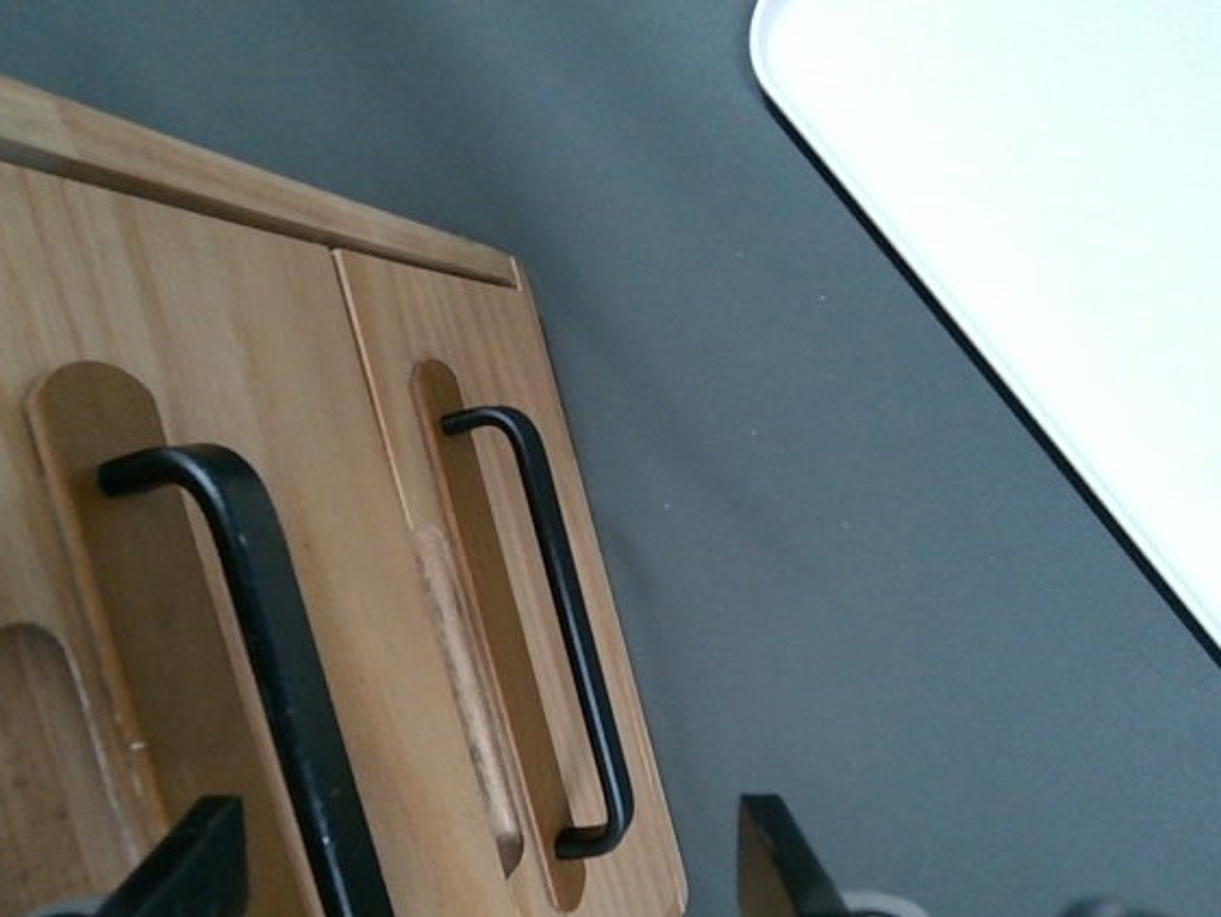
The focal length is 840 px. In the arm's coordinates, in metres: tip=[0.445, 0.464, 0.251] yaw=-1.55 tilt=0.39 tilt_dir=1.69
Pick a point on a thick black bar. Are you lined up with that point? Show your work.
Thick black bar: at (581, 842)
Where the gripper would land: (731, 545)
Gap right in the image ≈ -0.030 m
Gap up in the image ≈ -0.087 m
Image right, in the arm's axes = (cos(yaw), sin(yaw)) = (cos(-1.55), sin(-1.55)) = (0.021, -1.000)
Image up, in the arm's axes = (-sin(yaw), cos(yaw)) = (1.000, 0.021)
Move = gap right × image right + gap up × image up = -0.030 × (0.021, -1.000) + (-0.087) × (1.000, 0.021) = (-0.088, 0.028) m
New position = tip + move = (0.445, 0.464) + (-0.088, 0.028) = (0.357, 0.492) m
Distance to move = √((-0.088)² + 0.028²) = 0.092 m
Lined up (within 0.02 m)? 0.092 ≥ 0.02, so no
